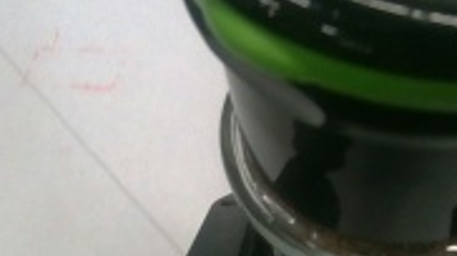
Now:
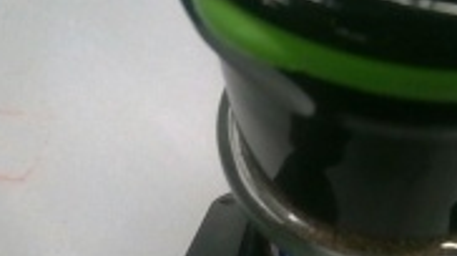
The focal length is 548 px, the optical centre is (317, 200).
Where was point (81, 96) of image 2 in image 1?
[142, 37]
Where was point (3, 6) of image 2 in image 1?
out of view
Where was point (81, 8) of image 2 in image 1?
out of view
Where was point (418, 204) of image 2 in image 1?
on the gripper
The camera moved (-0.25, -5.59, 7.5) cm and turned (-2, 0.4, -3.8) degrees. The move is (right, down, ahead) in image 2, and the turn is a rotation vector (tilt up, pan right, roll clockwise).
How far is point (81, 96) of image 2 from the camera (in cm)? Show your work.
Same point in image 1: (142, 37)
Lens distortion: small
With the camera's turn undone = (142, 37) rotated by (2, -0.4, 3.8) degrees = (148, 4)
Disparity in y = 4 - 96 = -92 px
Pixels from centre = 4 - 200 = -196 px
Depth = (focal length * move down - pixels from centre * move ahead) / disparity = (548 * (-5.59) - (-196) * 7.5) / (-92) = (-3063.32 - (-1470)) / (-92) = -1593.32 / (-92) = 17.3 cm
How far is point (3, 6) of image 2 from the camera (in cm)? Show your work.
Same point in image 1: out of view, so can't triangulate
Depth by eye ≈ 19.0 cm
